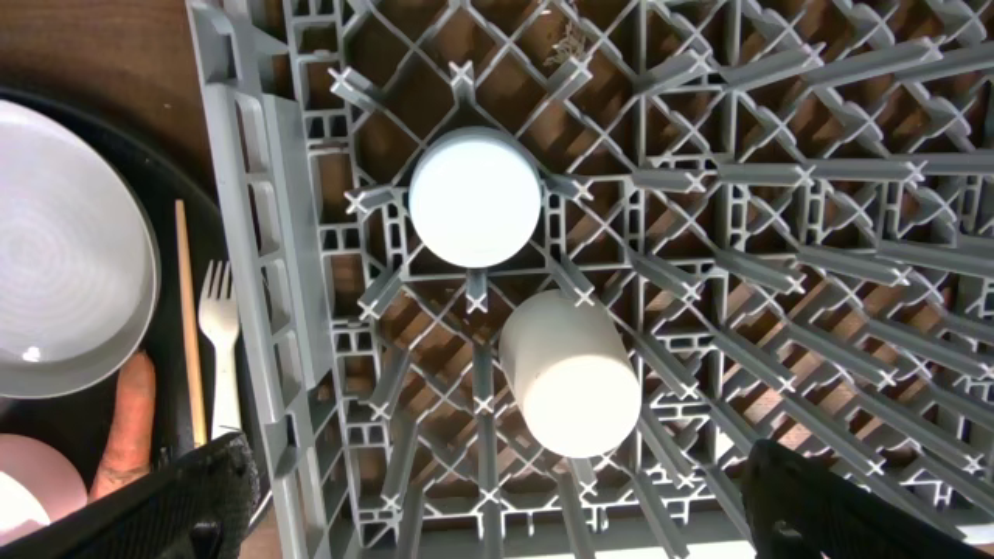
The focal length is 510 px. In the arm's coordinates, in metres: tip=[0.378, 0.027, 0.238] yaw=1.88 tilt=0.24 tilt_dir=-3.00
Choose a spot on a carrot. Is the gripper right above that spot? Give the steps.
Carrot: at (126, 463)
Spot straight below the gripper: (481, 288)
Offset right in the picture ≈ -0.236 m
Offset up in the picture ≈ -0.135 m
Picture right, in the arm's axes = (cos(yaw), sin(yaw)) = (cos(1.88), sin(1.88)) = (-0.304, 0.953)
Picture up, in the arm's axes = (-sin(yaw), cos(yaw)) = (-0.953, -0.304)
Move = offset right × picture right + offset up × picture up = -0.236 × (-0.304, 0.953) + (-0.135) × (-0.953, -0.304) = (0.200, -0.184) m
New position = tip + move = (0.378, 0.027) + (0.200, -0.184) = (0.578, -0.157) m
Length of the move = √(0.200² + (-0.184)²) = 0.272 m
Lined up (within 0.02 m)? 0.272 ≥ 0.02, so no
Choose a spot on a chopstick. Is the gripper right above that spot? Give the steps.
Chopstick: at (191, 347)
Spot straight below the gripper: (481, 288)
Offset right in the picture ≈ -0.193 m
Offset up in the picture ≈ -0.058 m
Picture right, in the arm's axes = (cos(yaw), sin(yaw)) = (cos(1.88), sin(1.88)) = (-0.304, 0.953)
Picture up, in the arm's axes = (-sin(yaw), cos(yaw)) = (-0.953, -0.304)
Move = offset right × picture right + offset up × picture up = -0.193 × (-0.304, 0.953) + (-0.058) × (-0.953, -0.304) = (0.114, -0.166) m
New position = tip + move = (0.378, 0.027) + (0.114, -0.166) = (0.492, -0.139) m
Length of the move = √(0.114² + (-0.166)²) = 0.201 m
Lined up (within 0.02 m)? 0.201 ≥ 0.02, so no
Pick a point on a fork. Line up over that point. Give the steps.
Fork: at (219, 305)
Spot straight below the gripper: (481, 288)
Offset right in the picture ≈ -0.167 m
Offset up in the picture ≈ -0.027 m
Picture right, in the arm's axes = (cos(yaw), sin(yaw)) = (cos(1.88), sin(1.88)) = (-0.304, 0.953)
Picture up, in the arm's axes = (-sin(yaw), cos(yaw)) = (-0.953, -0.304)
Move = offset right × picture right + offset up × picture up = -0.167 × (-0.304, 0.953) + (-0.027) × (-0.953, -0.304) = (0.076, -0.151) m
New position = tip + move = (0.378, 0.027) + (0.076, -0.151) = (0.454, -0.124) m
Length of the move = √(0.076² + (-0.151)²) = 0.169 m
Lined up to begin with (within 0.02 m)? 0.169 ≥ 0.02, so no
